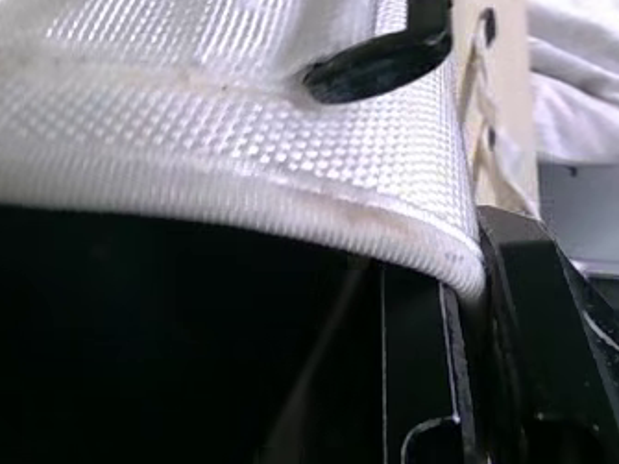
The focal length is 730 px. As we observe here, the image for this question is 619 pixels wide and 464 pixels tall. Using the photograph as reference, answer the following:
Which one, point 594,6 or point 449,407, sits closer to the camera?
point 449,407

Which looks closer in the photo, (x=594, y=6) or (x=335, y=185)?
(x=335, y=185)

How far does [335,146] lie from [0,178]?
30 millimetres

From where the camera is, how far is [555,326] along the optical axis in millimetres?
62

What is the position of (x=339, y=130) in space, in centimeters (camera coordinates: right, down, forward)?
(0.3, -1.0, 6.8)

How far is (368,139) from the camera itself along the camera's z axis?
0.069 m

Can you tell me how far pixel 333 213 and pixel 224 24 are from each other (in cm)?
2.6

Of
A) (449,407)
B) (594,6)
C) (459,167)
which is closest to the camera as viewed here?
(449,407)

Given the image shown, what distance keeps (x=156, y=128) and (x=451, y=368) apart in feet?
0.108

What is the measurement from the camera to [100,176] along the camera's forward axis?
0.063m

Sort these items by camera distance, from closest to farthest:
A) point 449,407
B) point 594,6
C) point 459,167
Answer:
1. point 449,407
2. point 459,167
3. point 594,6

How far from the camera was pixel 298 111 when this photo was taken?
6.8 centimetres

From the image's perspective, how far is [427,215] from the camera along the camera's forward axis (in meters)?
0.067

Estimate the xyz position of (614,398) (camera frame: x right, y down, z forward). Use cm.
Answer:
(2.5, 1.4, 5.8)

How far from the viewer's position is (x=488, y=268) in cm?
7.2

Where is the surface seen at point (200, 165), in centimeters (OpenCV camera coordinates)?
(-0.9, -0.6, 6.3)

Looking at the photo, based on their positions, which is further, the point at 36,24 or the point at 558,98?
the point at 558,98

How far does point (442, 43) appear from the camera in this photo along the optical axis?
6.7 centimetres

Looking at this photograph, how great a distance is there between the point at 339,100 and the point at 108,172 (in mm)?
22

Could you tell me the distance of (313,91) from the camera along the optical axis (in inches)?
2.72

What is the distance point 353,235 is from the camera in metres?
0.065
